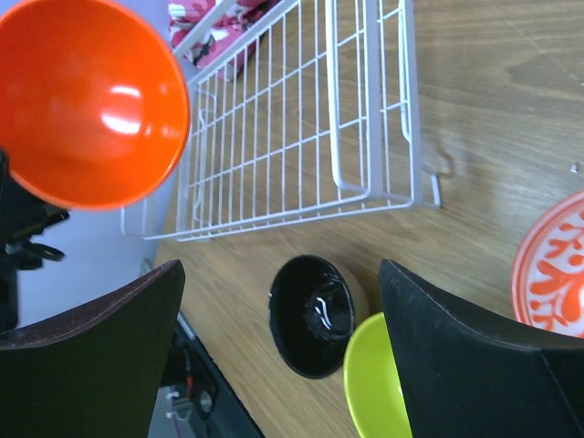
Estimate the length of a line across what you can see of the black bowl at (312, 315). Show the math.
True span ≈ 11.1 cm
Opposite edges: (312, 255), (312, 379)
Apparent span = 379 - 255 = 124 px
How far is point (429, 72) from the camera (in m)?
0.325
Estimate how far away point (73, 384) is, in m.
0.076
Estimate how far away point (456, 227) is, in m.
0.294
